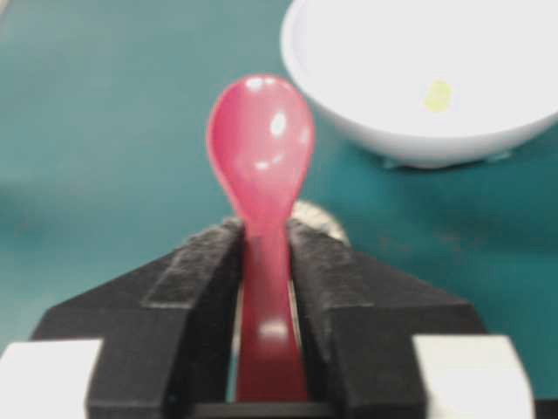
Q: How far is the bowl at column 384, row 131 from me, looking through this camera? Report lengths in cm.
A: 23.5 centimeters
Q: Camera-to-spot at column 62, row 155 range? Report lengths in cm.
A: 34.8 centimeters
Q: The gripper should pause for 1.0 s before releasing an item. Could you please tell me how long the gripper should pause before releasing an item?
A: The gripper should pause for 1.0 s.
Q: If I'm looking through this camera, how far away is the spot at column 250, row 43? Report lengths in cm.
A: 39.0 centimeters
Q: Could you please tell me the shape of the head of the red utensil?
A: The head of the red utensil is oval.
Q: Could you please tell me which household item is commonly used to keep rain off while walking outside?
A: An umbrella
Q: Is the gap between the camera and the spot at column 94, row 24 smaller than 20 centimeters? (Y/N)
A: N
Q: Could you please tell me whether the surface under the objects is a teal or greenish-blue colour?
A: Yes, the surface is a teal or greenish-blue colour.
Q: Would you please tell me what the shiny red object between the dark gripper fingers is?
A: The shiny red object is a spoon.
